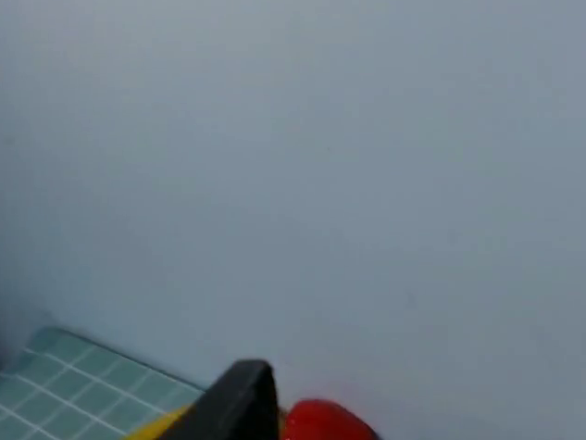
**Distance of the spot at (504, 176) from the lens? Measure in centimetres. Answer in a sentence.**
Measured from the camera, the spot at (504, 176) is 52.9 centimetres away.

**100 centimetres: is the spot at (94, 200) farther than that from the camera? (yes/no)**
no

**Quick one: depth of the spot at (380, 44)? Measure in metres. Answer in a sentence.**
The spot at (380, 44) sits 0.532 metres from the camera.

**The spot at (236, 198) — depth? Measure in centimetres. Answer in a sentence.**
The distance between the lens and the spot at (236, 198) is 72.5 centimetres.

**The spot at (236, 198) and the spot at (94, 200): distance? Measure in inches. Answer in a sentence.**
Going straight from the spot at (236, 198) to the spot at (94, 200) covers 8.0 inches.

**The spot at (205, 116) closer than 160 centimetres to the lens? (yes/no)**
yes

